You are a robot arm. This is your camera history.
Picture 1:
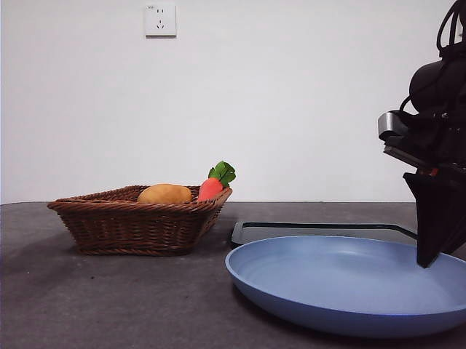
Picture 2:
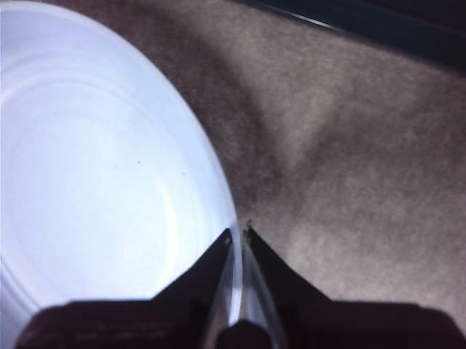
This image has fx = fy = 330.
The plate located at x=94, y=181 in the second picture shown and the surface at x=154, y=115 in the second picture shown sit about 48 millimetres from each other.
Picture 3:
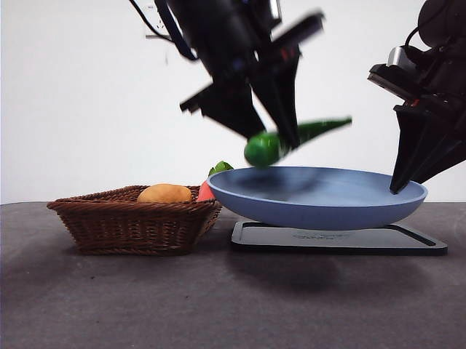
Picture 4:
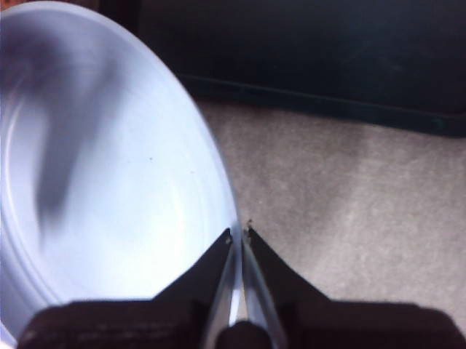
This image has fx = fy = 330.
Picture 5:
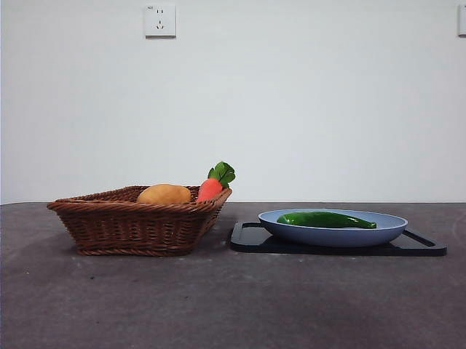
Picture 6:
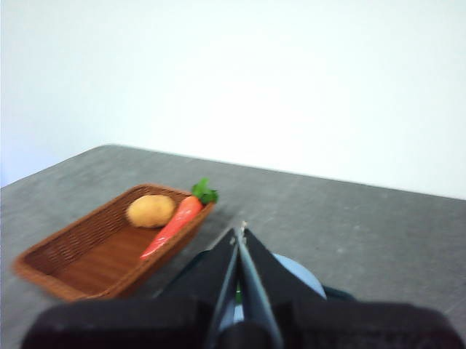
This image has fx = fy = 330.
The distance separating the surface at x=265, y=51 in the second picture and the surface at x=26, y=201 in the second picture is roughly 143 millimetres.
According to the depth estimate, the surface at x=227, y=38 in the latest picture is 770 millimetres from the camera.
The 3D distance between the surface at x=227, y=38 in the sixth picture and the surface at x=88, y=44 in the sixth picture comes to 439 millimetres.
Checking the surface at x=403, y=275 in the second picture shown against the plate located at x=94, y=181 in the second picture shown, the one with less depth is the surface at x=403, y=275 in the second picture shown.
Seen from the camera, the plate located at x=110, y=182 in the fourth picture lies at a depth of 167 millimetres.
